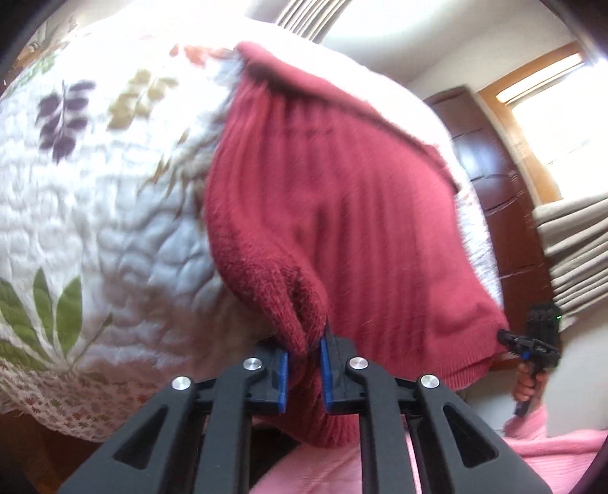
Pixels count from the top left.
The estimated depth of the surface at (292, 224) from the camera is 0.16 meters.
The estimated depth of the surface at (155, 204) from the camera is 0.13 meters.
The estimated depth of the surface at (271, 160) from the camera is 0.18 meters.
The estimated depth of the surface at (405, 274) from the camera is 0.22 meters.
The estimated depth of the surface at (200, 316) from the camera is 0.14 meters.
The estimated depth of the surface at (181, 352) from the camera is 0.13 meters.
